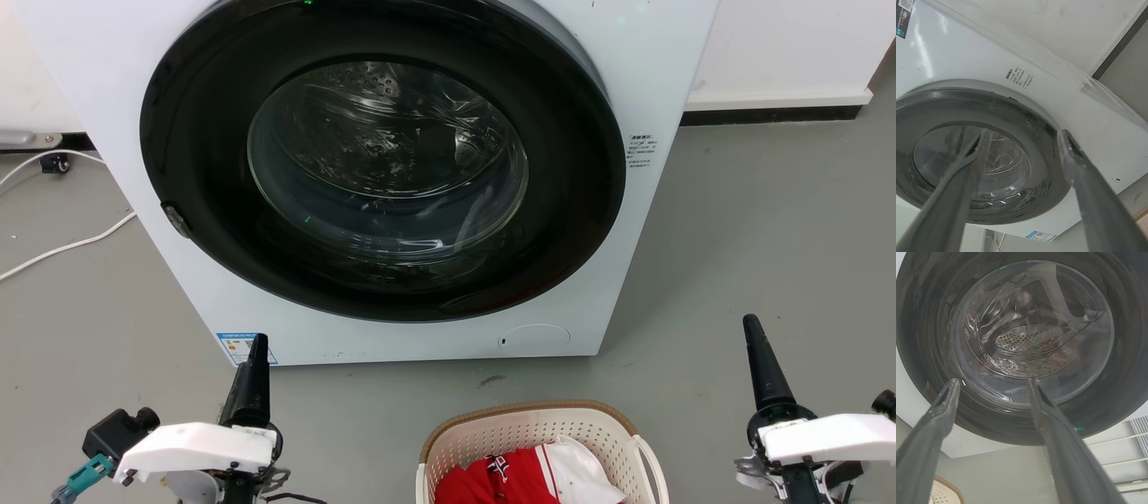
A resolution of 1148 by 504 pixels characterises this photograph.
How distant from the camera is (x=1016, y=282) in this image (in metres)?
0.30

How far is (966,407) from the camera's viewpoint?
1.301 ft

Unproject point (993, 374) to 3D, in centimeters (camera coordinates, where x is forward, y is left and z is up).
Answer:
(41.6, 6.8, 0.8)

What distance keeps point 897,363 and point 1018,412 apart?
0.31 meters

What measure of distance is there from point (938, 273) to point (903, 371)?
0.25 m

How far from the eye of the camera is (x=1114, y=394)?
0.37 m

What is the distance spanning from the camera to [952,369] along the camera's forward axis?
363 millimetres

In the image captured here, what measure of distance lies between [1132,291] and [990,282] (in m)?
0.22

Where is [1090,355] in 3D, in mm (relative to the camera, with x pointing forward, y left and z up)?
(367, -136, 45)

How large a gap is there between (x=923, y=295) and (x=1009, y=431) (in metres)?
0.34

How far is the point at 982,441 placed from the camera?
0.52 meters

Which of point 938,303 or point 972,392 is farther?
point 972,392

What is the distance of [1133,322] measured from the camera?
29.7 cm

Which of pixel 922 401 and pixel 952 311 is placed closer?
pixel 952 311

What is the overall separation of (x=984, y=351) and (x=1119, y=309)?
0.869 ft

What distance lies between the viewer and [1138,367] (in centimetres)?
33.0

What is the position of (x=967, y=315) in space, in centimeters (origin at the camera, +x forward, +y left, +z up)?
(32.8, 10.7, 12.3)

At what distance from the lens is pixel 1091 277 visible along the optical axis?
27.1 centimetres

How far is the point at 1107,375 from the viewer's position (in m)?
0.36

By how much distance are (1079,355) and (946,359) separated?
279 millimetres
